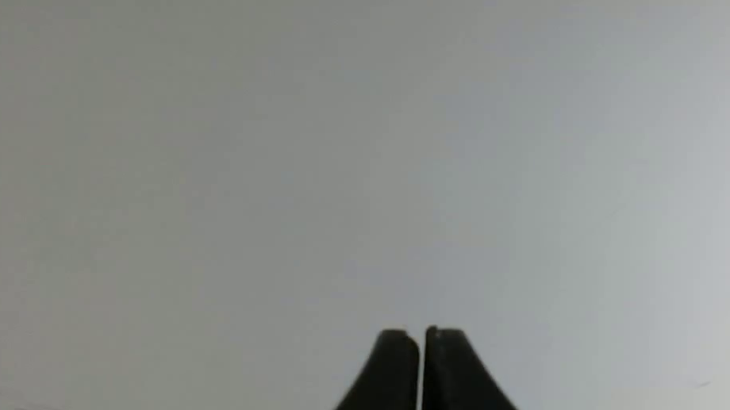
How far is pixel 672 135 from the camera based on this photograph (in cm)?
34.9

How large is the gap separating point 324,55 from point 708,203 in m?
0.204

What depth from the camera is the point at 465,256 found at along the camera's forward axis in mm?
345

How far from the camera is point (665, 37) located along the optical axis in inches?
13.92

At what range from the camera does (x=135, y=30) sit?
1.167 ft

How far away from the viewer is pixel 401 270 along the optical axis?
0.344 metres

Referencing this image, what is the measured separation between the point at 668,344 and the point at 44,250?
300mm

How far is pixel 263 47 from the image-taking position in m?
0.354

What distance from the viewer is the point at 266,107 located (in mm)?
352

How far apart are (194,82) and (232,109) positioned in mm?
23

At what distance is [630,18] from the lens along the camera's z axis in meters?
0.354

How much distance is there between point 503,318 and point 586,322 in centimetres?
4.1

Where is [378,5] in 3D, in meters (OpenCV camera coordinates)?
(0.007, -0.099, 0.356)

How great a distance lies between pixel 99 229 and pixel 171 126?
0.193ft

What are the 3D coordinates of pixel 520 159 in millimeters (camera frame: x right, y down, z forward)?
(77, -22, 348)

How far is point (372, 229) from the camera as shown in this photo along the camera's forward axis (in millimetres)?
346

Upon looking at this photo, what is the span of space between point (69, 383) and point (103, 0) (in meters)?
0.183

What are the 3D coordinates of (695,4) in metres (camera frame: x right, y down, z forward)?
(0.168, -0.102, 0.355)
